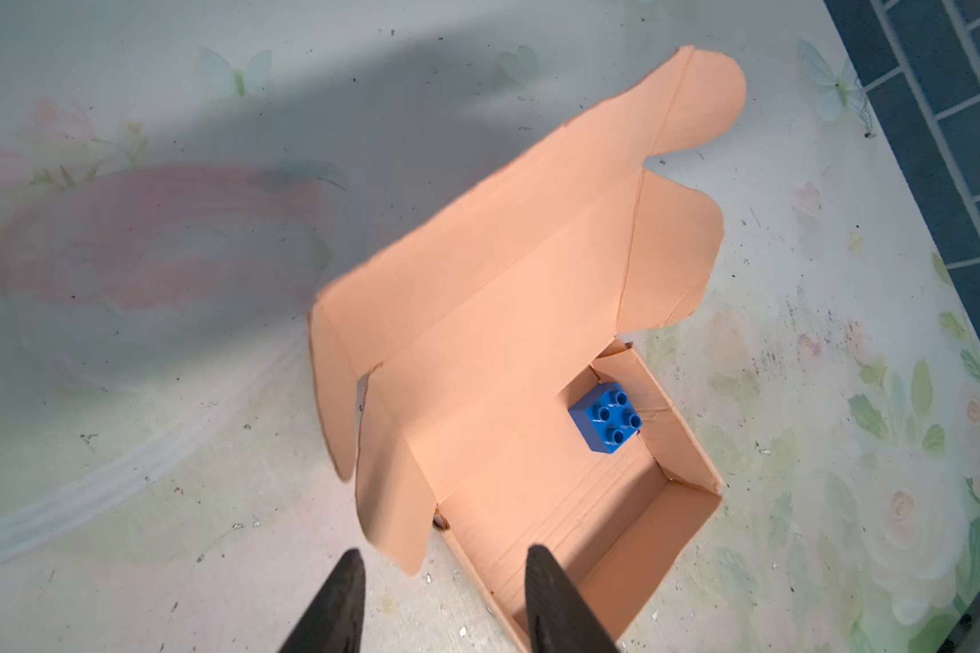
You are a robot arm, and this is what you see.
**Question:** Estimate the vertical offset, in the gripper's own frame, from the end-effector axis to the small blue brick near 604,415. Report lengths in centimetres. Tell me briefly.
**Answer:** The gripper should go 6.3 centimetres down.

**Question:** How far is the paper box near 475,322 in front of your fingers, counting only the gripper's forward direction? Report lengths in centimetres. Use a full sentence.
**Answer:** Along where the gripper points, the separation between its tips and the paper box near 475,322 is 6.7 centimetres.

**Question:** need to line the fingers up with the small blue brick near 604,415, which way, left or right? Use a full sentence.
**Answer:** Measured against the claw, the small blue brick near 604,415 lies right.

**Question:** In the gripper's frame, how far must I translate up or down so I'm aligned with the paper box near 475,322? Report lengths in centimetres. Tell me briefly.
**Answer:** It's 3.0 centimetres up.

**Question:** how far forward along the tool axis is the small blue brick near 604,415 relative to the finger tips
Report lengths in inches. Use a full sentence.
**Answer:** The remaining forward travel before the fingers are even with the small blue brick near 604,415 is 5.4 inches.

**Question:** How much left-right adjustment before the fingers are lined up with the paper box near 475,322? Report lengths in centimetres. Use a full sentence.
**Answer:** The horizontal offset in the image from the tool tip to the paper box near 475,322 is 1.3 centimetres right.

